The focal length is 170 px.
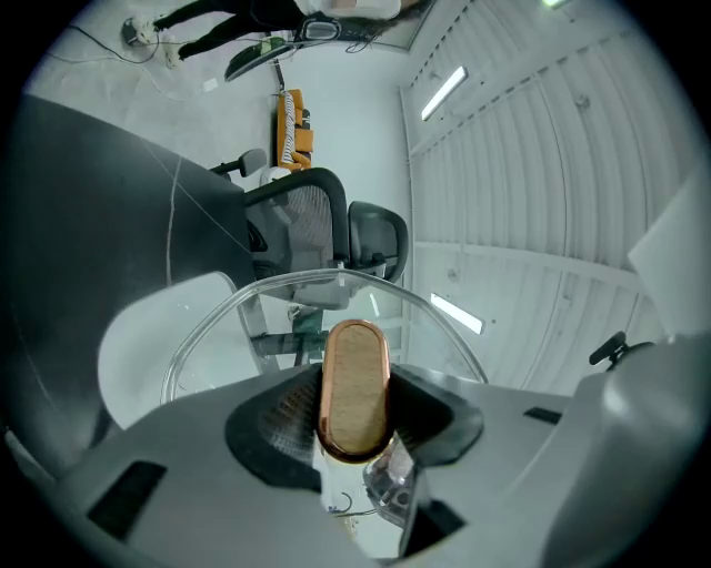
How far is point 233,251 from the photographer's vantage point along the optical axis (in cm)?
30.8

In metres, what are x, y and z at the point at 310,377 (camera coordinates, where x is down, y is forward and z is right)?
(0.056, 0.089, -0.026)

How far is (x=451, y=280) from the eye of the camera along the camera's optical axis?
2.139m

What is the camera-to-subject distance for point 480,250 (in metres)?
1.750

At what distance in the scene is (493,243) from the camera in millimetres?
1662

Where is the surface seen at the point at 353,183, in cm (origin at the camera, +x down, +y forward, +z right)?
(-195.2, 303.8, -2.1)

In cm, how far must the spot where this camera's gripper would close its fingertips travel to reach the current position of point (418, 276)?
377.6

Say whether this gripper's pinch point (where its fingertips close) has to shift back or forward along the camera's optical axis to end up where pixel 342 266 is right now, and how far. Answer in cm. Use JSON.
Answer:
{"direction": "forward", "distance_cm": 33.4}

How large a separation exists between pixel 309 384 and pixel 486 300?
2.472 meters

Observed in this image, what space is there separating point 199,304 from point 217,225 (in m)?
0.150

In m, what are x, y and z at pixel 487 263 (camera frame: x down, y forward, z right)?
(-0.233, 1.787, 1.665)

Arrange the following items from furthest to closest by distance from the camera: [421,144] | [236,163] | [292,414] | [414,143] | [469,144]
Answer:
1. [414,143]
2. [421,144]
3. [469,144]
4. [236,163]
5. [292,414]

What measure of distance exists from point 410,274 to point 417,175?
216.1 cm

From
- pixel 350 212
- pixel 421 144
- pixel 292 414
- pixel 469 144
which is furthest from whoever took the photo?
pixel 421 144

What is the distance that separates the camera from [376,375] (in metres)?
0.094

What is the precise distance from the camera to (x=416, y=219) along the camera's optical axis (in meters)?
3.287

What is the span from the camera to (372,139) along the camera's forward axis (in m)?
2.834

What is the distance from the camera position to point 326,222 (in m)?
0.397

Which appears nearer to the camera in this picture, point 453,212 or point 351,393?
point 351,393

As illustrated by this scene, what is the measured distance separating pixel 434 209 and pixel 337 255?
3.061 meters

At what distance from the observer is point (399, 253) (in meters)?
0.501

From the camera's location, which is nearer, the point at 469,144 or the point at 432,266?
the point at 469,144

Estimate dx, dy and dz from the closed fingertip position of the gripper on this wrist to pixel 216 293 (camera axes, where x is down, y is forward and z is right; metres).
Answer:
(-0.033, 0.132, -0.249)

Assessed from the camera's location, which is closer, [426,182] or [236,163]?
[236,163]

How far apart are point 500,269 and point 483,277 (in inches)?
11.37

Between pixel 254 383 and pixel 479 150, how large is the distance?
9.312 ft

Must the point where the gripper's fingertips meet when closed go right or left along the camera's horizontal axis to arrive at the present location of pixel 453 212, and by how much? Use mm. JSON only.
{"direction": "right", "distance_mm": 1544}
